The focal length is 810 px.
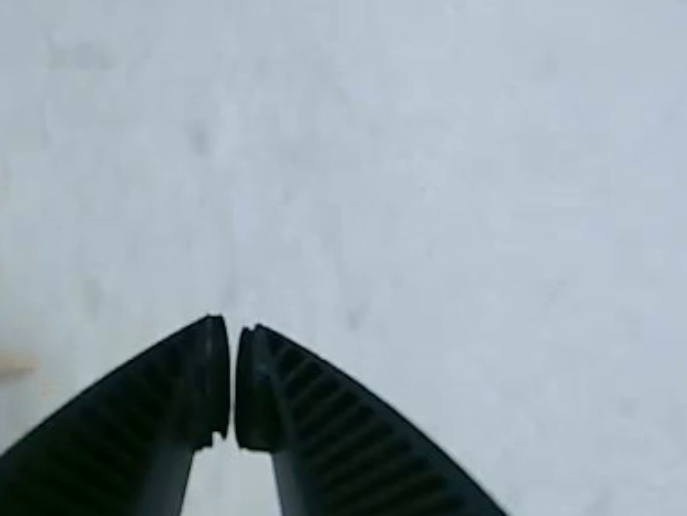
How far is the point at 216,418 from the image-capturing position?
132 mm

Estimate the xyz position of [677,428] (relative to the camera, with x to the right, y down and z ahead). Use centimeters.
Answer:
(9.6, 4.9, 24.4)

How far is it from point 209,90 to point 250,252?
5.5 cm

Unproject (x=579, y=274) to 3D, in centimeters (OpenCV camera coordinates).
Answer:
(7.2, 0.5, 25.6)

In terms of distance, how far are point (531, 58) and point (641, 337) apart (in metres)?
0.10

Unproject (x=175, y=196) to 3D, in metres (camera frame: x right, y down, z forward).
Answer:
(-0.050, -0.018, 0.236)

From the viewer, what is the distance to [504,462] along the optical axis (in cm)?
22.9

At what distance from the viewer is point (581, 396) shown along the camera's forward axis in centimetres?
24.1

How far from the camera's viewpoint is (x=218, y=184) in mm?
240

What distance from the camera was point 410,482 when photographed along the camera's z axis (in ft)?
0.33

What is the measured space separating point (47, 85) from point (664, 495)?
8.46 inches

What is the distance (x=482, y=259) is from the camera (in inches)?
9.85

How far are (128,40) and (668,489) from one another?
20.8 cm

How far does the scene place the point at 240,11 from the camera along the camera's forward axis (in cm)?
26.4

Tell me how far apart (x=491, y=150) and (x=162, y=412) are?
7.03 inches

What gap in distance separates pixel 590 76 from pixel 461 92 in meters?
0.05

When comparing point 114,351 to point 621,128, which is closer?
point 114,351

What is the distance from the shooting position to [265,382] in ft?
0.40

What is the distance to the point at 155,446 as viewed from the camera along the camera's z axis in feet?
0.34

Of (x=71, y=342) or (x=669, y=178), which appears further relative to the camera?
(x=669, y=178)
